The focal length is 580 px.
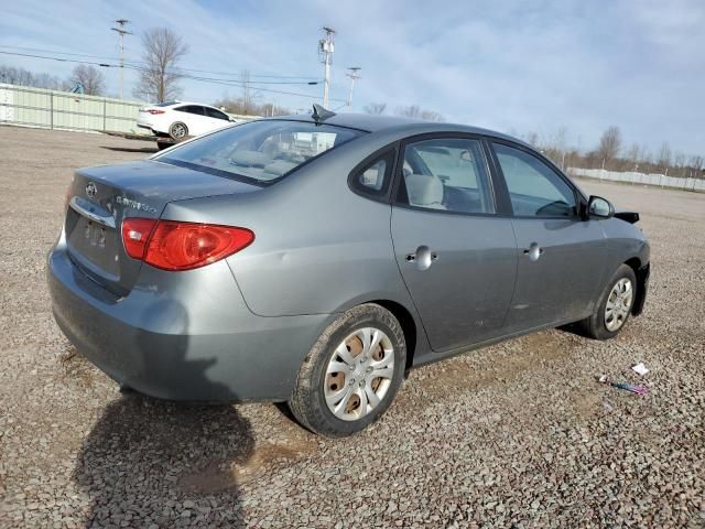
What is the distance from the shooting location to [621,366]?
4.38m

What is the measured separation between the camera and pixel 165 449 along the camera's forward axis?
278 centimetres

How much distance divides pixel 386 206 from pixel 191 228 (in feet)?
3.30

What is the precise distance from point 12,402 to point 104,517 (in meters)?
1.14

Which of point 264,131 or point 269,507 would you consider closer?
point 269,507

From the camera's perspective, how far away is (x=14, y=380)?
3266 millimetres

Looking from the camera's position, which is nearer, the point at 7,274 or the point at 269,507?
the point at 269,507

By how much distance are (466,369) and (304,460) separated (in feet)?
5.34

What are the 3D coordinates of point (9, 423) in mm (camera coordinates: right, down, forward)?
(-1667, 773, 2836)

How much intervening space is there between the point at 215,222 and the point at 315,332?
2.22 feet

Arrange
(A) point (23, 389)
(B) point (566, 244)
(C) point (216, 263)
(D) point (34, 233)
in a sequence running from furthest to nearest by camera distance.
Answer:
(D) point (34, 233) > (B) point (566, 244) > (A) point (23, 389) > (C) point (216, 263)

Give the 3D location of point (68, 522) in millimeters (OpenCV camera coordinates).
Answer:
(-1074, 978, 2211)

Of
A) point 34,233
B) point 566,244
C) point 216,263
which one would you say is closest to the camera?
point 216,263

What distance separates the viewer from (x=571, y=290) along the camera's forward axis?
421cm

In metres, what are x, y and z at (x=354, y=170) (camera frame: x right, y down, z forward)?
(0.01, -0.47, 2.88)

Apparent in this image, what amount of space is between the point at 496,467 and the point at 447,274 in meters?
1.01

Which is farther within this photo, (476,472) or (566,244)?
(566,244)

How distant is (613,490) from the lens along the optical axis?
8.98 ft

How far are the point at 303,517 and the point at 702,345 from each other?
13.6 feet

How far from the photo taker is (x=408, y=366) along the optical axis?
3305 millimetres

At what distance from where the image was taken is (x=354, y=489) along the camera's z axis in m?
2.59

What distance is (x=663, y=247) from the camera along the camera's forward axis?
36.0ft

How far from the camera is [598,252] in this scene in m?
4.37
